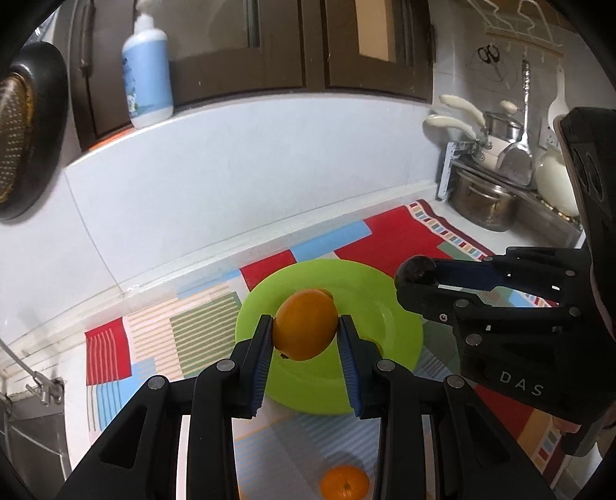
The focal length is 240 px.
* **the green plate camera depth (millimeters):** 211
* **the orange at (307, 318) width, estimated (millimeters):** 30
